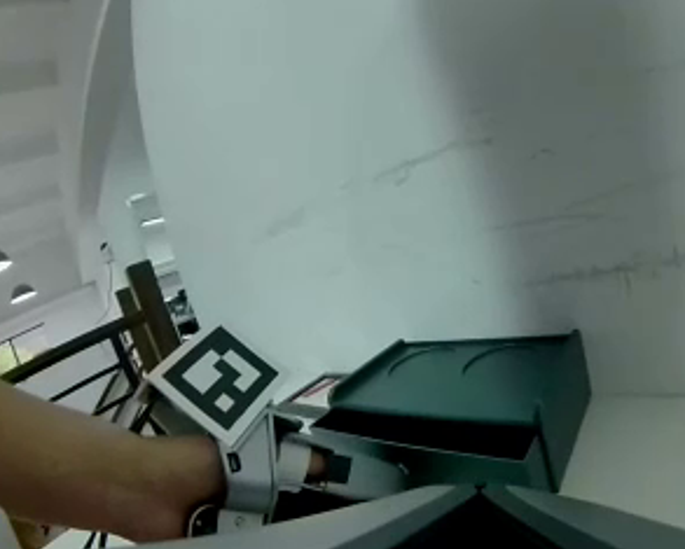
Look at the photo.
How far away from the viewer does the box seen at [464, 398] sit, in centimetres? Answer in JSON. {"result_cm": 27.8}
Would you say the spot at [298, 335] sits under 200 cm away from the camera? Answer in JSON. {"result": true}
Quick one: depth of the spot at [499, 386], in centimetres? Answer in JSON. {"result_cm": 26.9}
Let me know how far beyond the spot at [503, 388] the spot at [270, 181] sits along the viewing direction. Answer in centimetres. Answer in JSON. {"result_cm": 35.0}
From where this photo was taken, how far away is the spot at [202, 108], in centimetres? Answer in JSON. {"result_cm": 74.8}
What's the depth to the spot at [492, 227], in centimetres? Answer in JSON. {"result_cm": 33.4}
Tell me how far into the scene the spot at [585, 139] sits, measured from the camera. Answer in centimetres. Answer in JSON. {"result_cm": 24.3}
